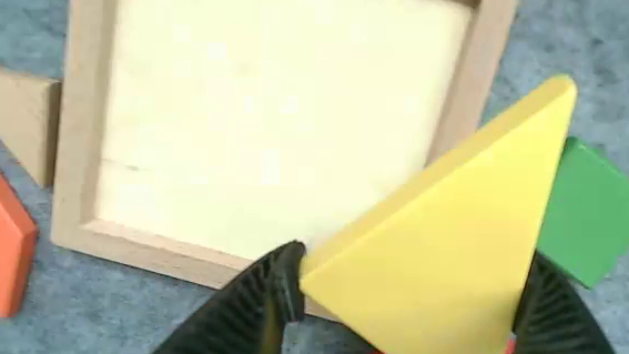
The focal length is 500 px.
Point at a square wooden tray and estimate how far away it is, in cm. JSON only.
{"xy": [277, 56], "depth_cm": 15.1}
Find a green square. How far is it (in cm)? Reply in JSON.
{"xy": [598, 211], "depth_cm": 15.3}
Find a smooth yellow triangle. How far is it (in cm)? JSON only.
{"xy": [423, 276], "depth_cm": 10.9}
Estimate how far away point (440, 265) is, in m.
0.107
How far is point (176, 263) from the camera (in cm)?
16.4
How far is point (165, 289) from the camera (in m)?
0.177
